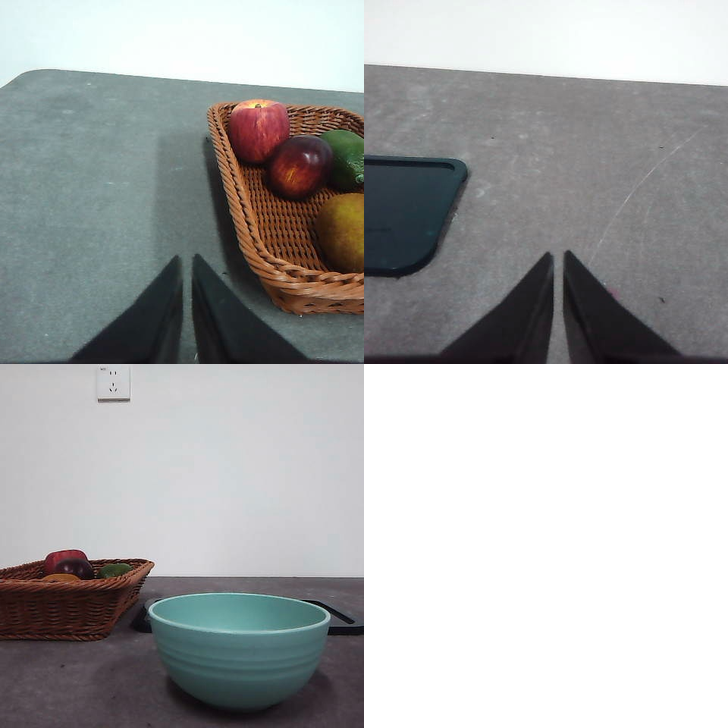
tool tip to the flat black plate located at (376, 216) along axis	16.8 cm
the flat black plate located at (376, 216) lateral position vs fingertips	left: 16.0 cm
